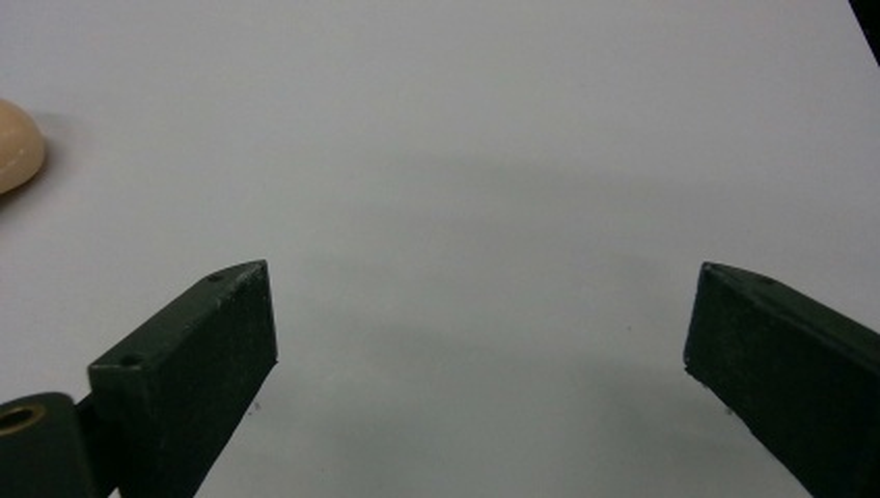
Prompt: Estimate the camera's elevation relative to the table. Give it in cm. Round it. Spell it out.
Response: Eleven centimetres.

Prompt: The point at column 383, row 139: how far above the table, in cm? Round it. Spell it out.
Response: Zero centimetres.

